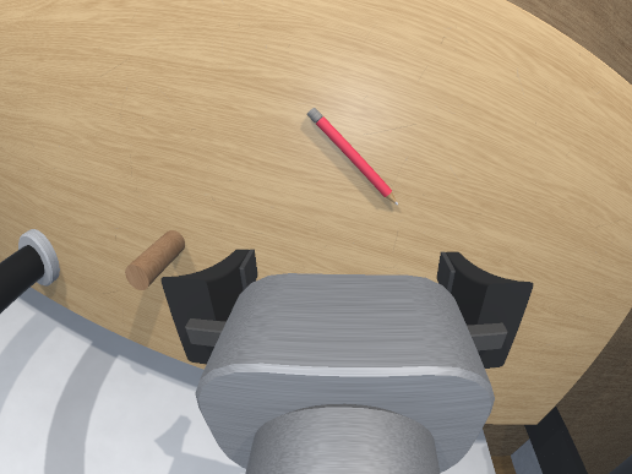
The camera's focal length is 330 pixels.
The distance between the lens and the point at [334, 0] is 23 centimeters.
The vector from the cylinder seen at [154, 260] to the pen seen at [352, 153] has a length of 21 centimeters.
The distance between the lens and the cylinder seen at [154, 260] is 29 centimeters.
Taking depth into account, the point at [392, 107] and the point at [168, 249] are 26 centimeters apart.
